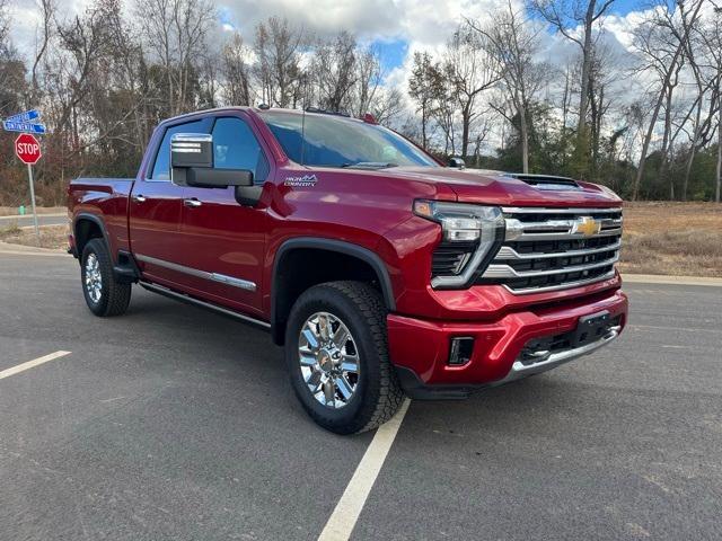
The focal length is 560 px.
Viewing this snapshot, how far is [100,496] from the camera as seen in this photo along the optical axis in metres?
2.66

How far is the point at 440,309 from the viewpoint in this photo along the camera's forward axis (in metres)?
2.73

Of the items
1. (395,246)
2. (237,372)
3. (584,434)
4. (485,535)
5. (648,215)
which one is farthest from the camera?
(648,215)

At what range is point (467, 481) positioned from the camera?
281 centimetres

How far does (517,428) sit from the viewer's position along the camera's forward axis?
3410 millimetres

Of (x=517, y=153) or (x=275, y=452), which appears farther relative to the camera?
(x=517, y=153)

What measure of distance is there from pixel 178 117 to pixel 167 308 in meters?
2.52

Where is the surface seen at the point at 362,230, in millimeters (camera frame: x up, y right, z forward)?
(212, 9, 2979)

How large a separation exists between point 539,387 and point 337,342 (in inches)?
68.3

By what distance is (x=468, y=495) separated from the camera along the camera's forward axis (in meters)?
2.69

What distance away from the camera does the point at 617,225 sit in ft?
11.8

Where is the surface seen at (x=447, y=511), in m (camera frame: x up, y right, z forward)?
(-1.09, 0.39, 2.56)

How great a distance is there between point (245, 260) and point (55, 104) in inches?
1665

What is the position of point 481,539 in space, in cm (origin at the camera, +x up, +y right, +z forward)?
(-113, 50, 236)

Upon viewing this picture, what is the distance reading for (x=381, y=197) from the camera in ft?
9.62

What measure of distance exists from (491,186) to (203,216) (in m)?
2.26

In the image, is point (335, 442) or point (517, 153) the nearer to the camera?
point (335, 442)

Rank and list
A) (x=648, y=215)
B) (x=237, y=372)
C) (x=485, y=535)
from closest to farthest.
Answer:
(x=485, y=535)
(x=237, y=372)
(x=648, y=215)

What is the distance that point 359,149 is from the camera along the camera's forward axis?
13.3 feet

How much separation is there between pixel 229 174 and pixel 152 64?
1714 inches

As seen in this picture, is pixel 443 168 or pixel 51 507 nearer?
pixel 51 507

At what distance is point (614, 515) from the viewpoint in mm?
2533

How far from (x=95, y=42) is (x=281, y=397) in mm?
42975
